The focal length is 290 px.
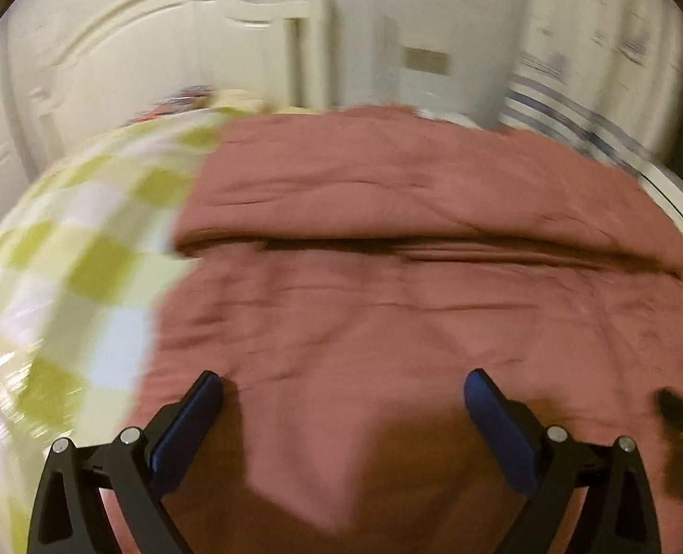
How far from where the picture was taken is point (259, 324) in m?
0.13

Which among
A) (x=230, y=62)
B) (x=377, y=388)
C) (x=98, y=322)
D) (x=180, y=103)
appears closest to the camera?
(x=377, y=388)

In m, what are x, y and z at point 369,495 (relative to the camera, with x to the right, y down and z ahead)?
(0.010, 0.075, 0.080)

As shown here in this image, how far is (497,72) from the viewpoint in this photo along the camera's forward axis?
0.79 meters

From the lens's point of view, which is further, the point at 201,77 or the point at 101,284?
the point at 201,77

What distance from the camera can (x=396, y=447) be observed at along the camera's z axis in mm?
92

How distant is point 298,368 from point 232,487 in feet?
0.18

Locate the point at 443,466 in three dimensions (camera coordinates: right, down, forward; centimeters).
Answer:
(3.7, 6.8, 8.5)

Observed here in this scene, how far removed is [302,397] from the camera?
0.11 metres

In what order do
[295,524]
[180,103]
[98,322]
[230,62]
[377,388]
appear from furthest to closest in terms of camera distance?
[230,62]
[180,103]
[98,322]
[377,388]
[295,524]

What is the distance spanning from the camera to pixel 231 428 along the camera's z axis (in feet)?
0.32

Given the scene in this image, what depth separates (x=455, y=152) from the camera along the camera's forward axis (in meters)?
0.17

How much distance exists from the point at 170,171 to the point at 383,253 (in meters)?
0.24

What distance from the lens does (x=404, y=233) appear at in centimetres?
14.3

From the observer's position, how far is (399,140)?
0.604 feet

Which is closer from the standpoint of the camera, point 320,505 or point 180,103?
point 320,505

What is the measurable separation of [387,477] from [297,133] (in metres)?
0.22

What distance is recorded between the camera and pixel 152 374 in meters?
0.11

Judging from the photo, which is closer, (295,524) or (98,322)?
(295,524)

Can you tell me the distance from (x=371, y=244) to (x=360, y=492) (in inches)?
4.63

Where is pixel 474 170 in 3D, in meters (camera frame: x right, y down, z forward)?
(0.078, -0.064, 0.153)

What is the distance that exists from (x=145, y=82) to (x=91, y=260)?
1139 mm

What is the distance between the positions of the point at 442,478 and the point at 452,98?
3.848 ft
